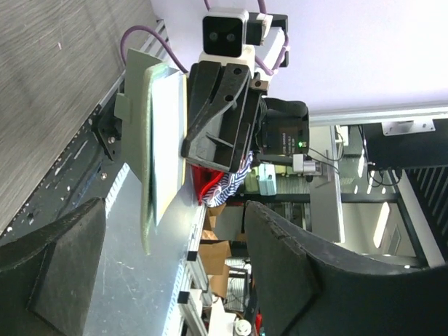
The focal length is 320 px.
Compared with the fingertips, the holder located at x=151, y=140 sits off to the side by 1.3 cm left.
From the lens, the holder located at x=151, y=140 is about 17.0 cm away.
